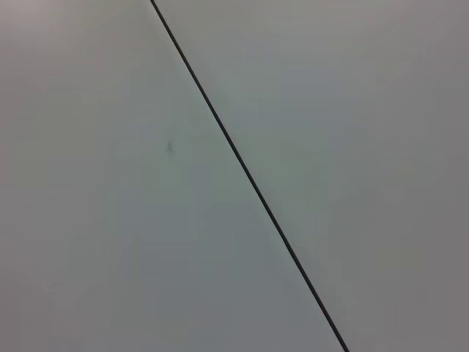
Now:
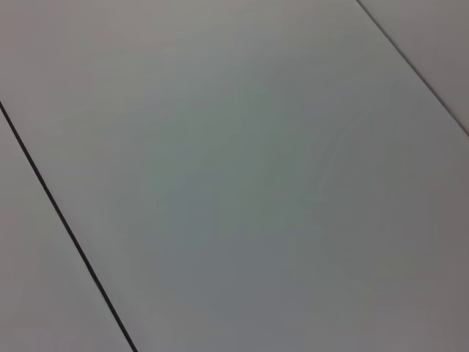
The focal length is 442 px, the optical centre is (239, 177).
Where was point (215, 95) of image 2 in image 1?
[417, 63]
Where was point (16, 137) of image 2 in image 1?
[215, 118]
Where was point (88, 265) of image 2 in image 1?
[287, 243]
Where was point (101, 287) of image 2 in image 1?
[300, 266]
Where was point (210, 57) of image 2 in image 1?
[409, 22]
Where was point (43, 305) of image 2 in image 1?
[247, 279]
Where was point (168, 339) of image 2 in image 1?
[373, 326]
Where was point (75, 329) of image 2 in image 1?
[278, 306]
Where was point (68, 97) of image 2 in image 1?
[261, 76]
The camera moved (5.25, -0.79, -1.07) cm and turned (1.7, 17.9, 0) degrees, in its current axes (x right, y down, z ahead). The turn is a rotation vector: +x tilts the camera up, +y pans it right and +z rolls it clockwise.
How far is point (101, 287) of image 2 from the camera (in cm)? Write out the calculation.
Same point in image 1: (300, 266)
Lens distortion: small
Without the rotation = (300, 266) rotated by (-1.7, -17.9, 0) degrees = (161, 280)
Disparity in x = 161 - 101 = 60 px
Pixels from centre = 161 - 239 = -78 px
Depth = (focal length × move right - pixels from centre × move ahead) / disparity = (442 × 5.25 - (-78) × (-1.07)) / 60 = (2320.5 - 83.46) / 60 = 2237.04 / 60 = 37.3 cm
